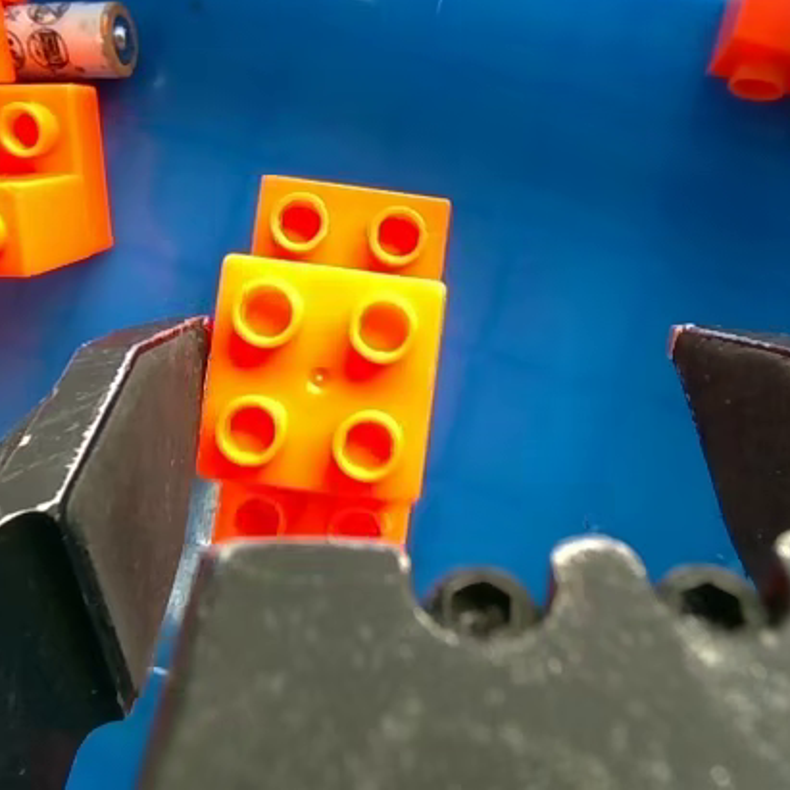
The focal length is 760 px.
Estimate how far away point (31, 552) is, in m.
0.06
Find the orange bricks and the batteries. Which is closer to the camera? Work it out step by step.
Orange bricks: pixel (329, 358), depth ~ 10.7 cm
Batteries: pixel (60, 37), depth ~ 14.1 cm
Depths: 10.7 < 14.1
Closer: orange bricks
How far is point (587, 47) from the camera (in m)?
0.14
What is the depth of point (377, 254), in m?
0.11
